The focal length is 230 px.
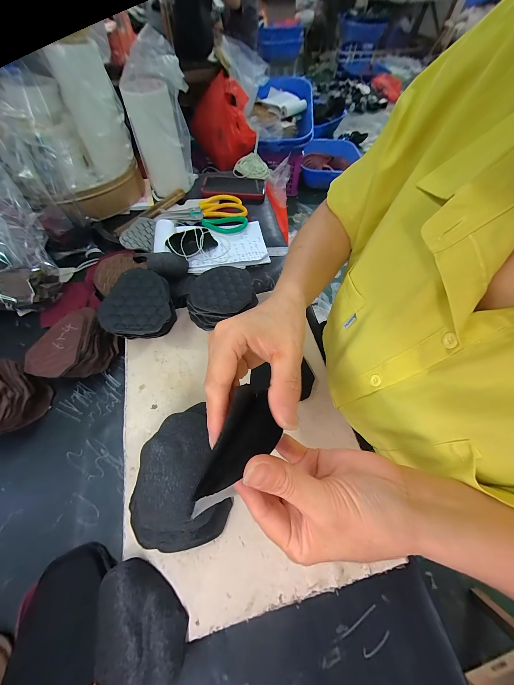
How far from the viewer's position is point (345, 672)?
22.7cm

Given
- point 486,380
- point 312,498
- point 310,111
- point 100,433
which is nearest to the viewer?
point 312,498

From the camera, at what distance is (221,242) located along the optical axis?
0.51 meters

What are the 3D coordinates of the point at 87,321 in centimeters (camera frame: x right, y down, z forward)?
(-25.6, -3.1, 35.2)

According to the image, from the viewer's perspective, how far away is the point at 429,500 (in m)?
0.15

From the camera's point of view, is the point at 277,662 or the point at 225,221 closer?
the point at 277,662

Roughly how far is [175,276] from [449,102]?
1.277 feet

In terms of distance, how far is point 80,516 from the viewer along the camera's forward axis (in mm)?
288

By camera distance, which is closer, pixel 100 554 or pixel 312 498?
pixel 312 498

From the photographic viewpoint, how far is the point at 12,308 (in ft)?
1.35

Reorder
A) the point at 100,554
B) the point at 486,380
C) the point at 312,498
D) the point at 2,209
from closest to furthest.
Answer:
the point at 312,498 → the point at 486,380 → the point at 100,554 → the point at 2,209

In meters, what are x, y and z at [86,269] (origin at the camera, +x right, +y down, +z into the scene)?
(-0.346, -0.149, 0.475)

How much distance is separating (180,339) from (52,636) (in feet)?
1.11

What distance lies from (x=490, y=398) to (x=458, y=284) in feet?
0.28

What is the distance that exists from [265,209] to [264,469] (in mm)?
633

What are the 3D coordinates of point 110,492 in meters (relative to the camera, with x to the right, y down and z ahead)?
(-0.189, 0.193, 0.301)

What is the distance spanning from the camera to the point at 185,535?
0.777 ft

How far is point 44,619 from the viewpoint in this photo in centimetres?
23.7

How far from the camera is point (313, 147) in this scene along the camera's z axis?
222.8 centimetres

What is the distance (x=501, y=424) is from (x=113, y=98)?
2.520 feet

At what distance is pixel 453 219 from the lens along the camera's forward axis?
14.9 cm

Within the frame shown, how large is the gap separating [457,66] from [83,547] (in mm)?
569

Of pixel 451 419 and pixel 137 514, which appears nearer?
pixel 451 419
